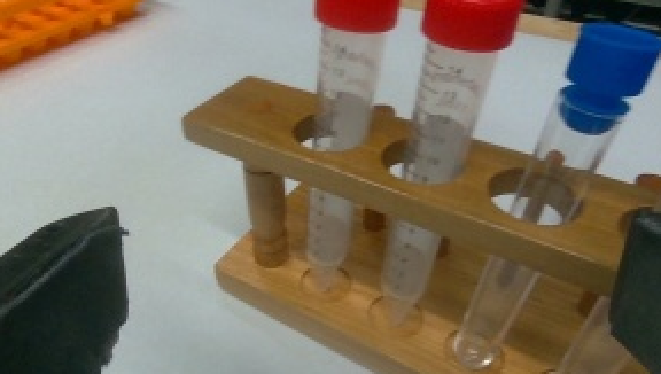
1. Which one is more distant from the lens: pixel x=196, y=44 or the wooden rack at x=269, y=136? Answer in a sentence.
Of the two, pixel x=196, y=44 and the wooden rack at x=269, y=136, the farther is pixel x=196, y=44.
2. How far away does pixel x=473, y=274 sit from the point where this was shot? Tell me briefly.
The depth of pixel x=473, y=274 is 196 millimetres.
3. is pixel x=17, y=239 behind pixel x=469, y=161 depth-wise
Return a boolean.
true
4. Which is closer to the camera if you compare pixel x=329, y=216 and the red-capped tubes at x=352, y=97? Answer in a sentence.
Of pixel x=329, y=216 and the red-capped tubes at x=352, y=97, the lower depth value goes to the red-capped tubes at x=352, y=97.
